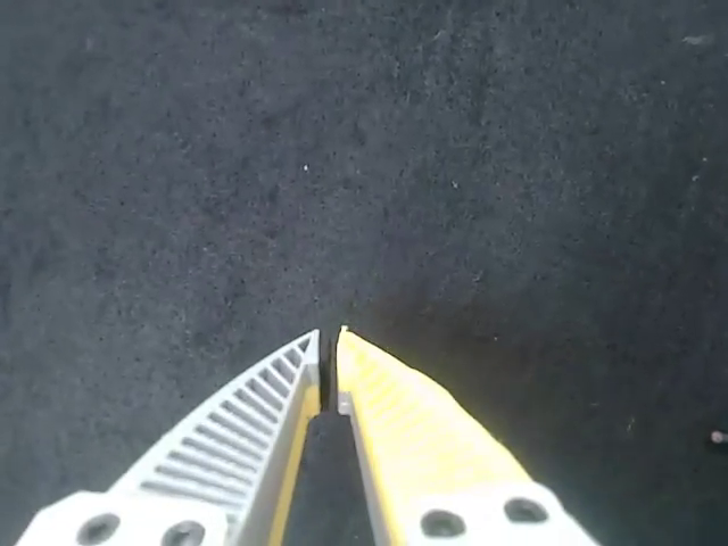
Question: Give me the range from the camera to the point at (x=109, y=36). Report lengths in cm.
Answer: 16.0cm.

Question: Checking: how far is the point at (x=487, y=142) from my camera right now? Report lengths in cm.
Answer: 15.4cm.

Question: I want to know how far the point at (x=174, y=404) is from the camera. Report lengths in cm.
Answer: 15.6cm.

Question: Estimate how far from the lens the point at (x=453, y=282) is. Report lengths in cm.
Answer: 15.3cm.

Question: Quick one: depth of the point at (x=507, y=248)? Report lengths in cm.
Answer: 15.3cm.

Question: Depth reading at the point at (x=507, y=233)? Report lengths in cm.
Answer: 15.3cm.

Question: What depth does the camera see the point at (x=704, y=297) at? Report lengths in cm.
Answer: 15.0cm.

